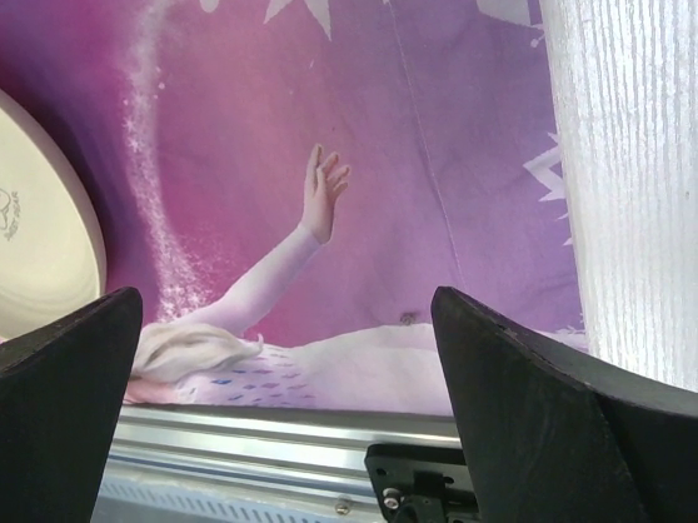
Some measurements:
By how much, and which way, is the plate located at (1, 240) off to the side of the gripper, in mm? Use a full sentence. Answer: To line the gripper up with the plate located at (1, 240), it needs to move 189 mm left.
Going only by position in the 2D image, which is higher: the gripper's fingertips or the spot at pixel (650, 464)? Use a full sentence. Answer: In the 2D image, the gripper's fingertips appear higher than the spot at pixel (650, 464).
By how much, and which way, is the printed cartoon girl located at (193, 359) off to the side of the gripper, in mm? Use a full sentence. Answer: To line the gripper up with the printed cartoon girl located at (193, 359), it needs to move 63 mm left.
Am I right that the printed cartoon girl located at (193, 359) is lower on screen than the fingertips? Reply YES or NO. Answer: YES.
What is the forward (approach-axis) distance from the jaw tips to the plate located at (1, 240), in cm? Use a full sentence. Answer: The remaining forward travel before the fingers are even with the plate located at (1, 240) is 11.7 cm.
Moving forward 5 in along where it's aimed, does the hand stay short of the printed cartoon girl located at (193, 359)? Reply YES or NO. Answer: NO
